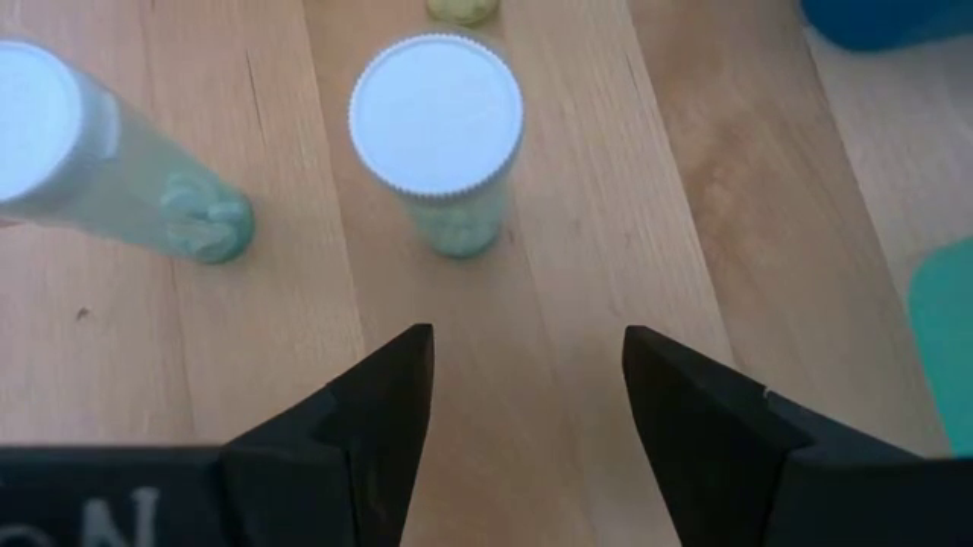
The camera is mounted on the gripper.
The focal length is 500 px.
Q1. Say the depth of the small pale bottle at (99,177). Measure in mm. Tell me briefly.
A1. Somewhere near 79 millimeters.

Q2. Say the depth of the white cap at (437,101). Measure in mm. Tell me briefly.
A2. Somewhere near 74 millimeters.

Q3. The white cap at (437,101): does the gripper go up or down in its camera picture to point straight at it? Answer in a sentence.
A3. Move the hand up.

